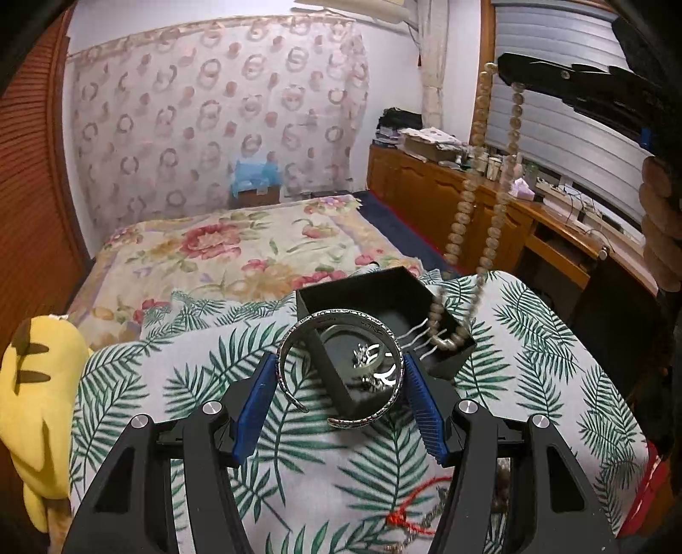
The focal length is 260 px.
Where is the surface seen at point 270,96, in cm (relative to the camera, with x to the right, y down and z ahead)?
(-50.4, -139.4, 145.4)

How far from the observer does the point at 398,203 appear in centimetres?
190.8

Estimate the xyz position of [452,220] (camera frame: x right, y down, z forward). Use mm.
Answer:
(684, -427, 1464)

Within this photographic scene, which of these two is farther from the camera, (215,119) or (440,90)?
(440,90)

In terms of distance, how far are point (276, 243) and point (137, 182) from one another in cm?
139.1

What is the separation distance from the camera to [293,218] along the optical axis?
3.845 ft

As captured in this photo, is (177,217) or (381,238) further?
(177,217)

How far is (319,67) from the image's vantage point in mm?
1419

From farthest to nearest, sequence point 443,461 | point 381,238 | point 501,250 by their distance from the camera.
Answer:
point 501,250
point 381,238
point 443,461

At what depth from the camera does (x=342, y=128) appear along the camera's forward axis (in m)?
1.790

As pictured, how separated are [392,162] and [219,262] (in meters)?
1.561

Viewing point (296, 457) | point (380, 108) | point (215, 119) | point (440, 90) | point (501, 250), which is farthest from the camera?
point (380, 108)

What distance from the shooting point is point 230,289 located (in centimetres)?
74.3

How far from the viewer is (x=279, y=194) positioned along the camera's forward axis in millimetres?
1766

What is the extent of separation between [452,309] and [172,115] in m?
1.984

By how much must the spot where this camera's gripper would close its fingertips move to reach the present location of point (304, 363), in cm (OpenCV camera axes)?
(-3.5, 3.8, 12.1)

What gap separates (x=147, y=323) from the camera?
57.5cm

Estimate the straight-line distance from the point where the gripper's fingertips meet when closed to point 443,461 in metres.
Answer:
0.077

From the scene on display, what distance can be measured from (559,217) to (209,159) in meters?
2.264

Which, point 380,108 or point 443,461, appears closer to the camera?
point 443,461

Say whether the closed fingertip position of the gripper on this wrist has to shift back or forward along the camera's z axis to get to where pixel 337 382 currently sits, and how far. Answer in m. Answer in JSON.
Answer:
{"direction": "forward", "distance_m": 0.059}

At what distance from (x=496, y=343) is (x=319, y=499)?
0.266m

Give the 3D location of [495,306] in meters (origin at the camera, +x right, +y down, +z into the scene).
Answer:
(0.229, 0.023, 0.339)

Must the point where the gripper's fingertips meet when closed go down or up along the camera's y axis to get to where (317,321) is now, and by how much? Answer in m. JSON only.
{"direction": "up", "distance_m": 0.019}

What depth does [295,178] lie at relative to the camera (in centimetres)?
191.9

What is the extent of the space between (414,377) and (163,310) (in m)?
0.751

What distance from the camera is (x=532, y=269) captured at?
119.6cm
